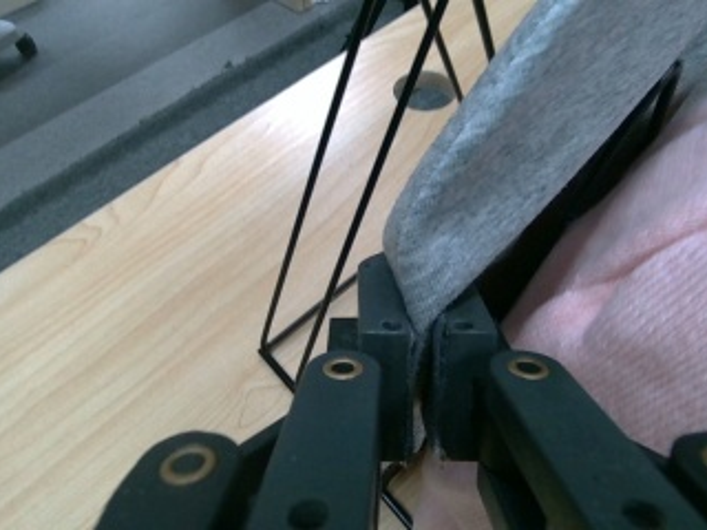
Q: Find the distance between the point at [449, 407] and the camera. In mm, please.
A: 81 millimetres
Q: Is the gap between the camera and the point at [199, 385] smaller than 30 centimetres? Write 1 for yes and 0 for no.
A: 1
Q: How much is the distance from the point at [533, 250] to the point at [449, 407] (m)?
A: 0.065 metres
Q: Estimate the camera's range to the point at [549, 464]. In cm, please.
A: 5.2 centimetres
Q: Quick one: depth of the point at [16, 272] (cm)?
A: 30.5 centimetres
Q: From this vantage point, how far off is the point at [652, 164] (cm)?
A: 11.3 centimetres
